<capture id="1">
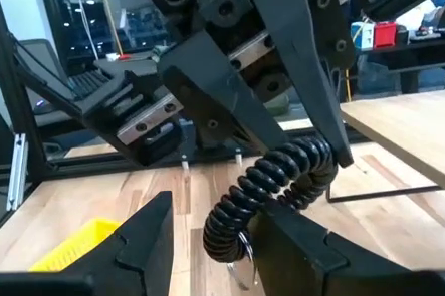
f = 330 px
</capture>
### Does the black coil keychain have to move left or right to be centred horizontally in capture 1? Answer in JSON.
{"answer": "left"}

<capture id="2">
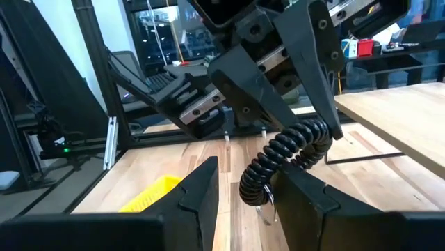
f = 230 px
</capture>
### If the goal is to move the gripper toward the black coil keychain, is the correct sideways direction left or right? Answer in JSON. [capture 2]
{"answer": "right"}

